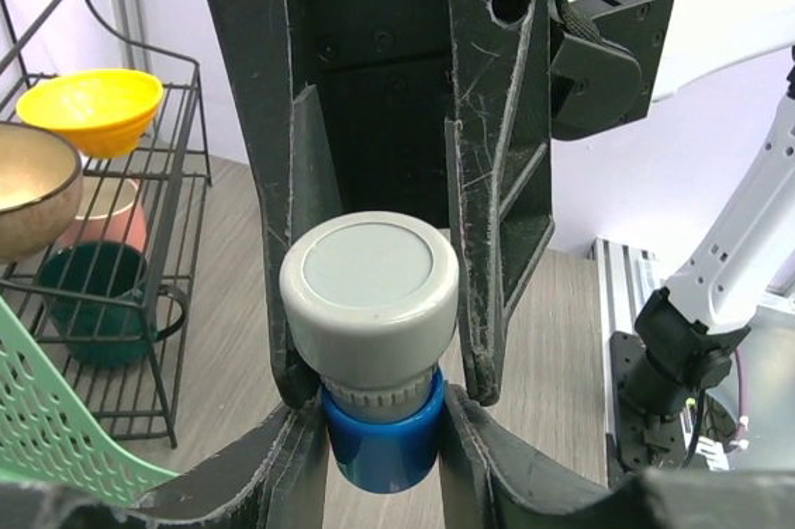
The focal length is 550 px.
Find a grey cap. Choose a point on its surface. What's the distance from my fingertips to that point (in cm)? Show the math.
Where the fingertips would meet: pixel (381, 394), depth ≈ 14.9 cm
Grey cap: pixel (369, 280), depth ≈ 9.5 cm
Forward = object depth - fingertip depth = 9.5 - 14.9 = -5.4 cm
Right of the fingertips ≈ -0.1 cm
Down from the fingertips ≈ -2.6 cm
Distance = √(forward² + right² + down²) = √((-5.4)² + (-0.1)² + (-2.6)²) = 6.0 cm
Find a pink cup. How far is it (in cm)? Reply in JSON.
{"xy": [97, 224], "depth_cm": 50.0}
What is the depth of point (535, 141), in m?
0.144
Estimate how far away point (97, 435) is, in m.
0.356
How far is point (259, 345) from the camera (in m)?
0.576
